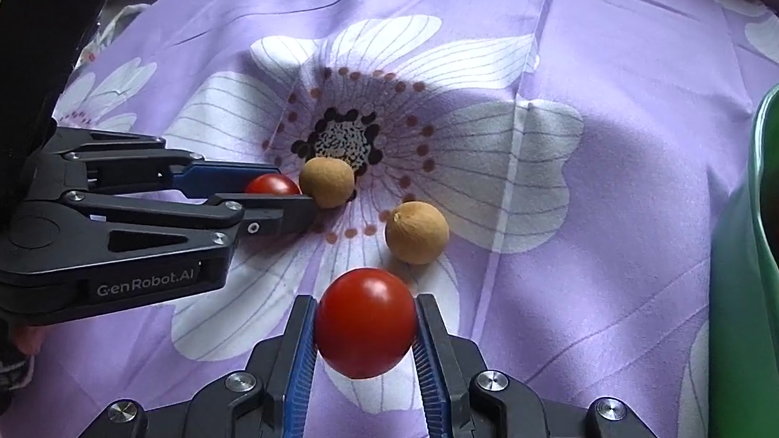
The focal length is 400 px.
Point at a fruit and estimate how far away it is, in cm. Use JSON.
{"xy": [415, 230], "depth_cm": 15.9}
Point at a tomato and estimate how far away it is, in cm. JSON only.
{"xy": [368, 313], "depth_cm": 10.2}
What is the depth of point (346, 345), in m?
0.102
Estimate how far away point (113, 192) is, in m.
0.155
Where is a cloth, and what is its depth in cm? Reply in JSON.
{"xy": [567, 98], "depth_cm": 16.7}
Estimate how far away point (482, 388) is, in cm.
7.5
